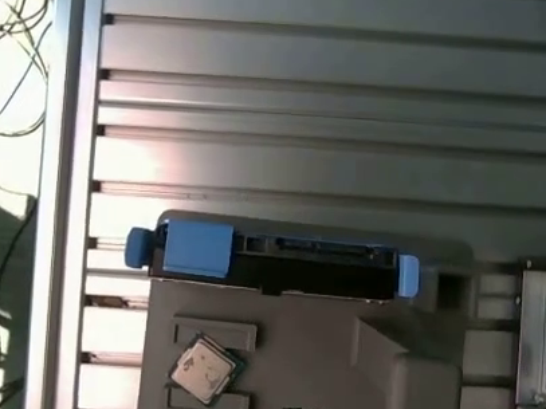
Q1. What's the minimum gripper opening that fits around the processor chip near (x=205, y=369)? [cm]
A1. roughly 3.6 cm

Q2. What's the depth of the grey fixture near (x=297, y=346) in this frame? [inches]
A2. roughly 14.2 in

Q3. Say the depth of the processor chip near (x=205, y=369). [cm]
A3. roughly 34.9 cm

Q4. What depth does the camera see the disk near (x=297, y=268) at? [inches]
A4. roughly 8.5 in

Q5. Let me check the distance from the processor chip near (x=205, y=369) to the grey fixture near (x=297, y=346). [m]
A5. roughly 0.063 m

